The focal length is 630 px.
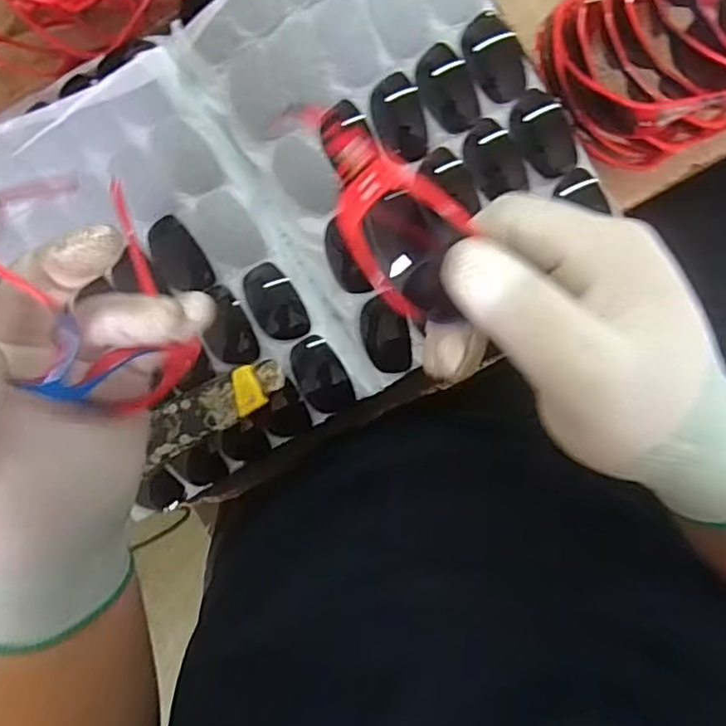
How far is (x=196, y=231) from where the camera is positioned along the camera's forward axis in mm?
424

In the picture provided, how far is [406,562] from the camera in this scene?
1.172ft

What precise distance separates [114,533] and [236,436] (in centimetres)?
18.7

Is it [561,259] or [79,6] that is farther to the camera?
[79,6]

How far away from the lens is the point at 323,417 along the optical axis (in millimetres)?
438

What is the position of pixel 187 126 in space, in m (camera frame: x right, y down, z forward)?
(-0.118, -0.160, 0.412)

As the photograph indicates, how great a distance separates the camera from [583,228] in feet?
0.659

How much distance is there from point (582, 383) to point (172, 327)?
14.1 cm

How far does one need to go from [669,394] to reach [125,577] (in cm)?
24.9

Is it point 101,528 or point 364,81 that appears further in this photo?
point 364,81

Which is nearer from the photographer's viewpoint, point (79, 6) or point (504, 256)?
point (504, 256)

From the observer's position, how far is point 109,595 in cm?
29.6

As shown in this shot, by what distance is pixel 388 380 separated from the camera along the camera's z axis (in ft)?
1.429

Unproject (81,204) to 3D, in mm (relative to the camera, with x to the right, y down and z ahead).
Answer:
(-190, -108, 423)

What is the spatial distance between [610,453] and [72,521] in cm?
19.9

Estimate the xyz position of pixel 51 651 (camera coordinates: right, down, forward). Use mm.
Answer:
(-130, 119, 286)

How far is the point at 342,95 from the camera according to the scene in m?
0.386

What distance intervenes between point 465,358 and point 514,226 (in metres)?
0.053

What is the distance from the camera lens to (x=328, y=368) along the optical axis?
458 mm

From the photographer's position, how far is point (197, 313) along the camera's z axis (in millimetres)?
248

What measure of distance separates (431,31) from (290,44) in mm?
89

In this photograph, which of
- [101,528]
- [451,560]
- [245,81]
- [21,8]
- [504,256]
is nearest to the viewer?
[504,256]

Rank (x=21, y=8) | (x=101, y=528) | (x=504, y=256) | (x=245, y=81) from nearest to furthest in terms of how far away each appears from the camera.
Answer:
(x=504, y=256) < (x=101, y=528) < (x=245, y=81) < (x=21, y=8)
